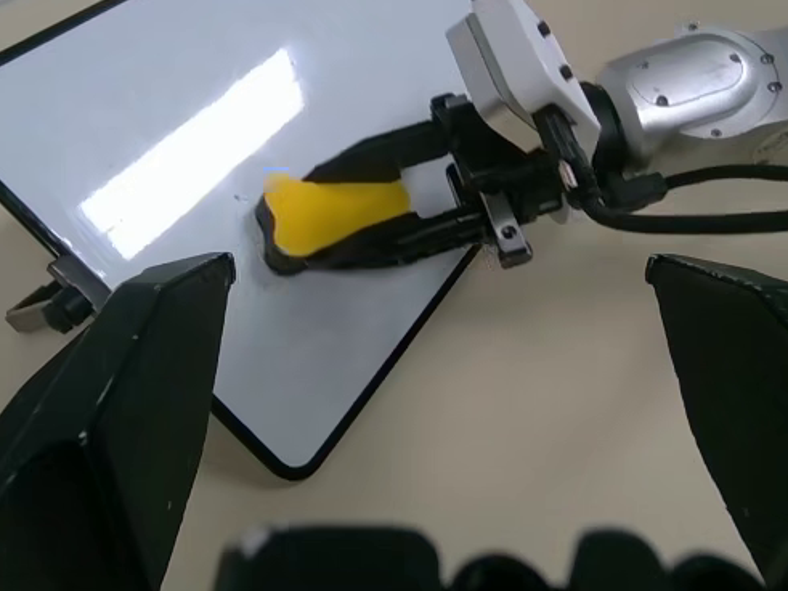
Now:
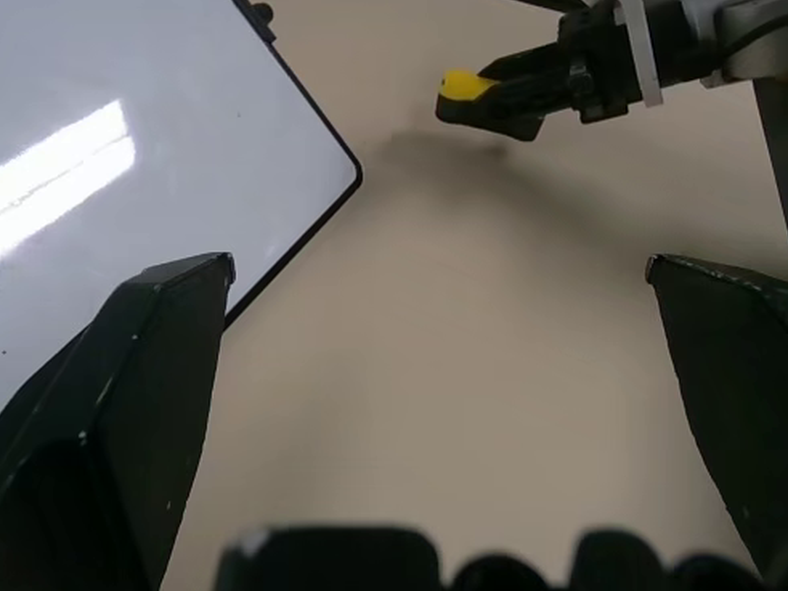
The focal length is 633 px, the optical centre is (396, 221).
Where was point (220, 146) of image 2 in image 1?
hidden
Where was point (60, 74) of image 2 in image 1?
[331, 59]
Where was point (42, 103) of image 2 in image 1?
[323, 85]
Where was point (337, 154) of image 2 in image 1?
hidden
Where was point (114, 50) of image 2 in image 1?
[365, 32]
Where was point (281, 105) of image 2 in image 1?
hidden
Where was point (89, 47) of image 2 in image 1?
[347, 32]
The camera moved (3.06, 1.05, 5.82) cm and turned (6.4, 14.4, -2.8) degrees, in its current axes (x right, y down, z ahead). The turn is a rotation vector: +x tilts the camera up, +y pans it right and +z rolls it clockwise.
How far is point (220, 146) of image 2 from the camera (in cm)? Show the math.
Same point in image 1: hidden, so can't triangulate
Estimated depth ≈ 32.1 cm
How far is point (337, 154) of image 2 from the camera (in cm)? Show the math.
Same point in image 1: hidden, so can't triangulate
Estimated depth ≈ 38.3 cm
